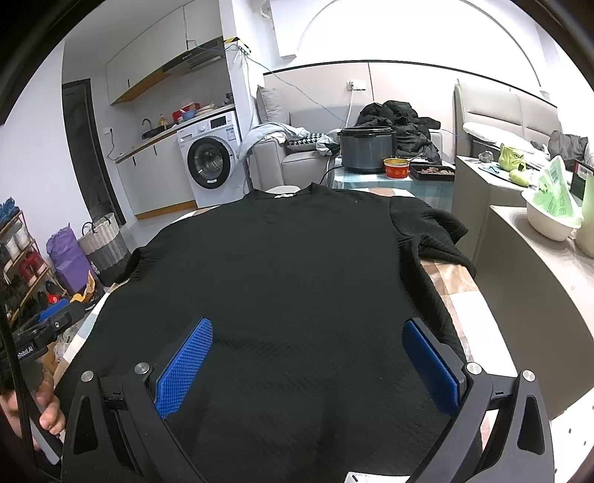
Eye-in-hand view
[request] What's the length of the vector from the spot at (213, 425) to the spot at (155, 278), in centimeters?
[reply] approximately 29.4 cm
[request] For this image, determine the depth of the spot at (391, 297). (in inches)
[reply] approximately 9.6 in
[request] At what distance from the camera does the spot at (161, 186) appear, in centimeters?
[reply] approximately 216.4 cm
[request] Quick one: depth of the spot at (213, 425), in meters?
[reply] approximately 0.141 m
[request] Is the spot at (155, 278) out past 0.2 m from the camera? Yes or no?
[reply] yes
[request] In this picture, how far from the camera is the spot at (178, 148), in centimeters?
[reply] approximately 190.0 cm
